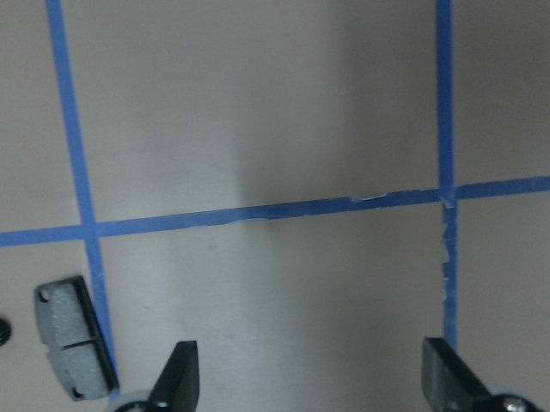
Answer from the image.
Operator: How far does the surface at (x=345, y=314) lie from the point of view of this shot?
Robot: Its depth is about 0.279 m.
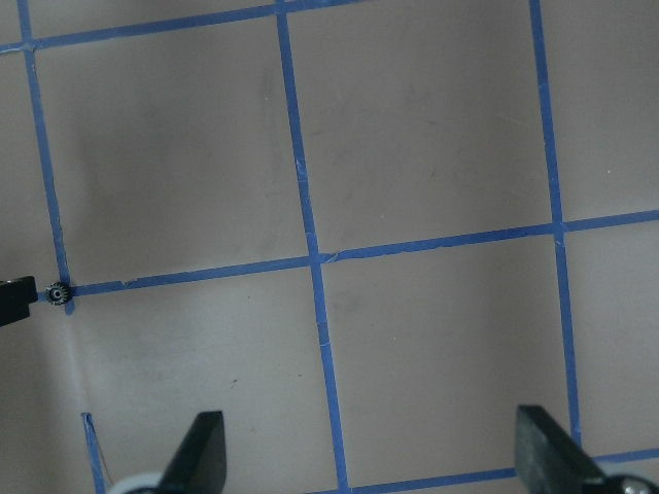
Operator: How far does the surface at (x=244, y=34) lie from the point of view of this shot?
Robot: Its depth is about 0.450 m.
